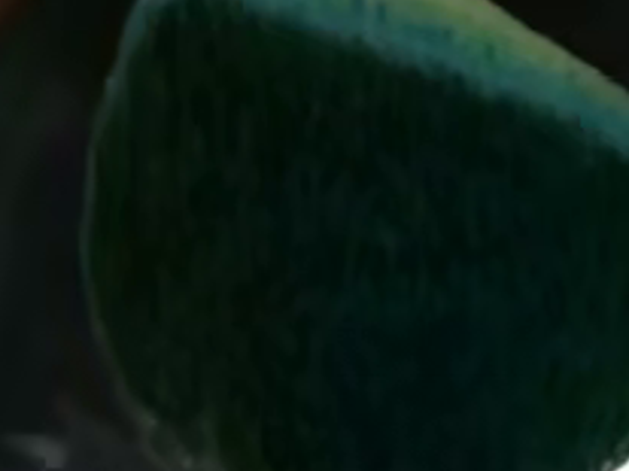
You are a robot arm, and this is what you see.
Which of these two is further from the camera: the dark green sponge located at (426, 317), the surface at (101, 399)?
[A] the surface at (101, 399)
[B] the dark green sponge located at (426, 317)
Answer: [A]
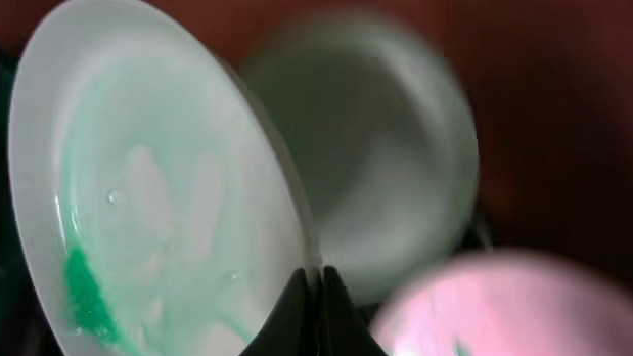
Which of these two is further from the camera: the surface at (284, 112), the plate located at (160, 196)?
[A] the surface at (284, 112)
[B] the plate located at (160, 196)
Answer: [A]
